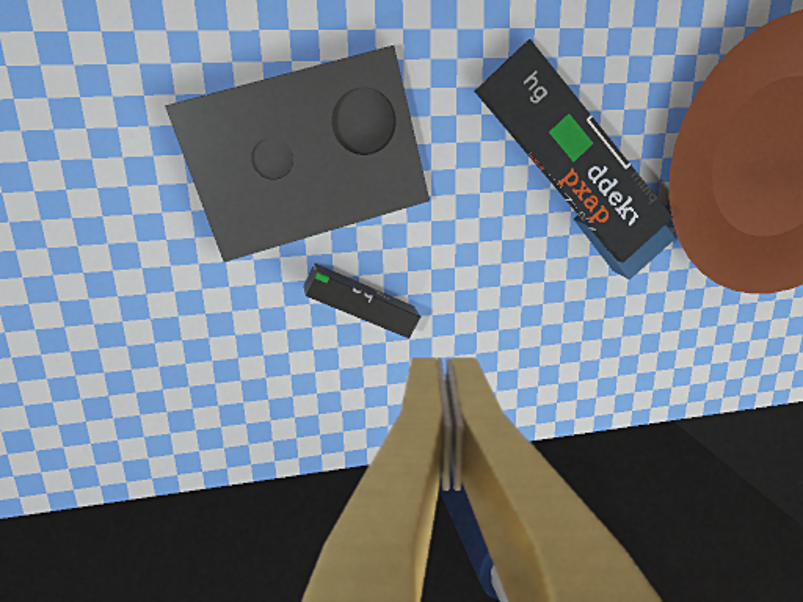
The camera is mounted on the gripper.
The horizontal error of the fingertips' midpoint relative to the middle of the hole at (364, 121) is 5.1 cm.
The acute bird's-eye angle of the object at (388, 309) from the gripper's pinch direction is 27°.
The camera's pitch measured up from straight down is 23°.
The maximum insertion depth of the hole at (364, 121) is 1.0 cm.
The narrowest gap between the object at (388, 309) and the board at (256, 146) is 2.4 cm.
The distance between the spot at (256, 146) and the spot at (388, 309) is 15.4 cm.
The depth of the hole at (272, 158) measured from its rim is 0.4 cm.
